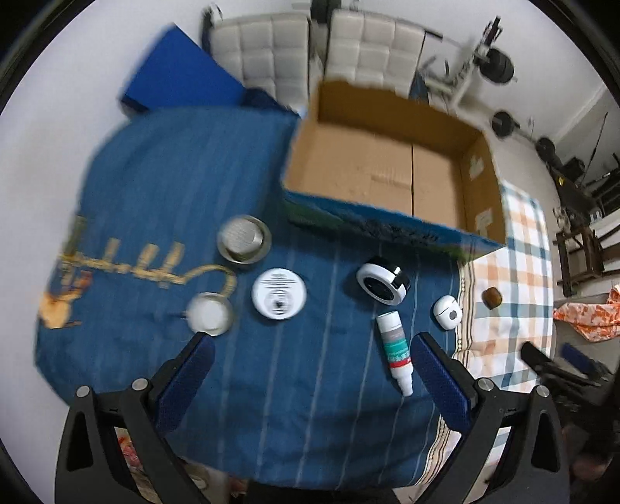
| the point at x=170, y=398 distance from viewpoint (centimeters) | 7 |
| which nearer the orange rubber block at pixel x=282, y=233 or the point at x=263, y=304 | not found |
| the point at x=487, y=190 depth (centimeters) | 32 |
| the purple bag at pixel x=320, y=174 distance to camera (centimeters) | not in this picture |
